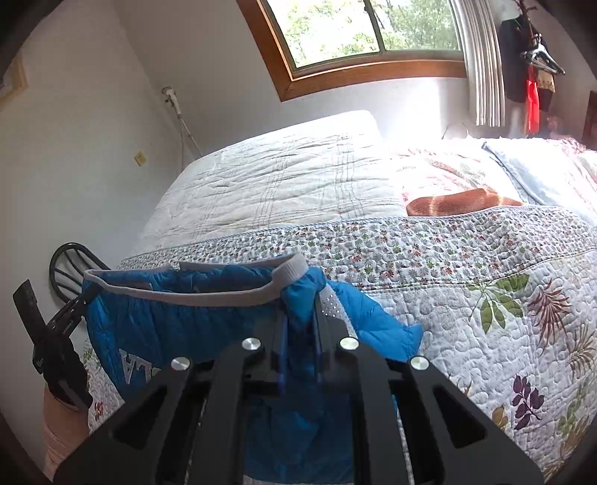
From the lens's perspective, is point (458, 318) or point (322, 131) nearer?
point (458, 318)

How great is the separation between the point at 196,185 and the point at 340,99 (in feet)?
3.87

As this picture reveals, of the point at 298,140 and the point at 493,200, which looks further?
the point at 298,140

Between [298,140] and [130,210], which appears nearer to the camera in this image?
[298,140]

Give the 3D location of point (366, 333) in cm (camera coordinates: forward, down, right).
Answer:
(24.8, 10.5, 8.1)

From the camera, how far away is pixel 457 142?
987 millimetres

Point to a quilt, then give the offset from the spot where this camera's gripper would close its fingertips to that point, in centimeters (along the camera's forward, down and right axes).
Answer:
(466,261), offset (18.1, -0.9, 28.1)

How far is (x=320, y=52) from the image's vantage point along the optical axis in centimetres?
121.6

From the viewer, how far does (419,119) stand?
135.8cm

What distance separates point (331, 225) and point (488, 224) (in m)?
0.32

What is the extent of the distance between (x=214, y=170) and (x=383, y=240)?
31.17 inches

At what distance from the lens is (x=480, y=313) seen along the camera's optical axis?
0.798 feet

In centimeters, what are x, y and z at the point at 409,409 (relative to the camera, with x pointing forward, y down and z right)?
(5.3, 5.3, 3.5)

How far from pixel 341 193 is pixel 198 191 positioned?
0.58 metres

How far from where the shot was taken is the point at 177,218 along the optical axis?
72.6 centimetres

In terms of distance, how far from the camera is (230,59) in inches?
46.62

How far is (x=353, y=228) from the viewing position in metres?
0.41

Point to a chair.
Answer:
(71, 261)

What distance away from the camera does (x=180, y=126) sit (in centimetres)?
161.0
